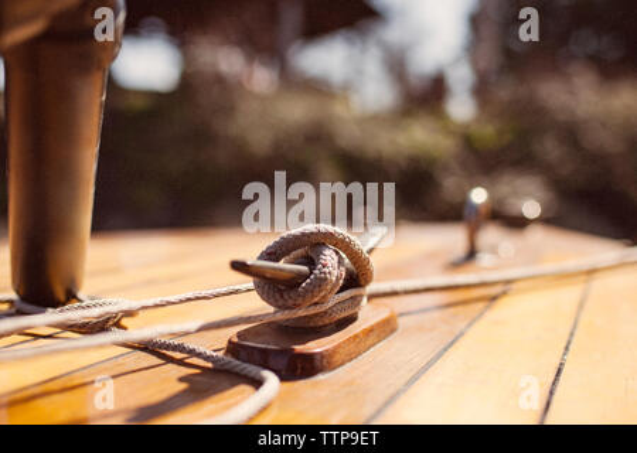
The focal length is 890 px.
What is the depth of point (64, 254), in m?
0.667
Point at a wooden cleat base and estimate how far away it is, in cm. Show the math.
Pixel: (312, 343)
Endpoints: (228, 354), (397, 327)
Size in the image = √((397 - 228)² + (354 - 327)²) = 171 px
True size ≈ 11.0 cm
Depth = focal length × true size / size in the image = 890 × 11.0 / 171 = 57.3 cm
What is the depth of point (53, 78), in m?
0.626
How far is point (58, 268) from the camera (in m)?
0.666
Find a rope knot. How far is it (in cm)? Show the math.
Pixel: (324, 275)
Endpoints: (259, 295), (367, 255)
Size in the image = √((367 - 259)² + (295 - 255)²) = 115 px
True size ≈ 7.5 cm
Depth = focal length × true size / size in the image = 890 × 7.5 / 115 = 58.0 cm
